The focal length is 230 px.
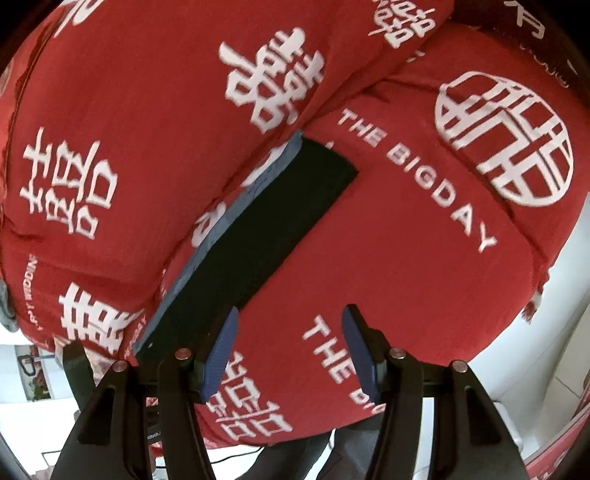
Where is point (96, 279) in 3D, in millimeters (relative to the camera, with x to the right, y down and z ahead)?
(-514, 76, 440)

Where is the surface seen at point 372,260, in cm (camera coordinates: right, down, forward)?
(11.3, 1.3, 29.0)

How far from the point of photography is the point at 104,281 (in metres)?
0.454

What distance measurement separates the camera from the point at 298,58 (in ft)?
0.904

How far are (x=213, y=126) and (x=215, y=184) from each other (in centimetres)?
11.9

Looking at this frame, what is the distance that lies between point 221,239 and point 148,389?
37.1 cm

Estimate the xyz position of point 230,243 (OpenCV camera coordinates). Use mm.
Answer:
(-107, -14, 405)

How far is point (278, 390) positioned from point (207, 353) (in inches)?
12.89

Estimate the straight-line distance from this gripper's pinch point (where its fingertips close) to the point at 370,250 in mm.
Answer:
201

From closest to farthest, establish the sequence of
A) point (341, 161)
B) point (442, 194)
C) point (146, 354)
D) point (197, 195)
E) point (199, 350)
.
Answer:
point (199, 350), point (442, 194), point (341, 161), point (197, 195), point (146, 354)

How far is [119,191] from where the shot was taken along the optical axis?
0.327 metres

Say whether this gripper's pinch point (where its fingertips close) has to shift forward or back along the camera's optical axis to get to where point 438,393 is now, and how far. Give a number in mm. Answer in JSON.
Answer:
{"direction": "back", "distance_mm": 68}

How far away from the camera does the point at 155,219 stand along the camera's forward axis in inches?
15.62

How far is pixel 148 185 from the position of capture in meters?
0.342

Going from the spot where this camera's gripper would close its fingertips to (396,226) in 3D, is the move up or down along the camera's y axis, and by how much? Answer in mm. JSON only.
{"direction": "up", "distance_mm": 69}

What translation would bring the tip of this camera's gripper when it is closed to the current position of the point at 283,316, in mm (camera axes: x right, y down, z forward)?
(-10, 65, 214)

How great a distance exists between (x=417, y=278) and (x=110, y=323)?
2.706 ft

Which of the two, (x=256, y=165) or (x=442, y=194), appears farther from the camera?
(x=256, y=165)

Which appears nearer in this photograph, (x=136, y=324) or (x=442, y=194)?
(x=442, y=194)

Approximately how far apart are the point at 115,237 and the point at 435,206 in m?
0.589

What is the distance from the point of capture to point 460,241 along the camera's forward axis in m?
0.235

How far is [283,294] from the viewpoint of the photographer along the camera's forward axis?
34.8 centimetres

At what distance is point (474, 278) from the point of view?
0.223 metres

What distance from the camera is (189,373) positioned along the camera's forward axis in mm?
70

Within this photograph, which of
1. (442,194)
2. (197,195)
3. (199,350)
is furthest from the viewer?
(197,195)

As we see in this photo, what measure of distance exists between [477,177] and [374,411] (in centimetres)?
40.8

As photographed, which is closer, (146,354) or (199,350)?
(199,350)
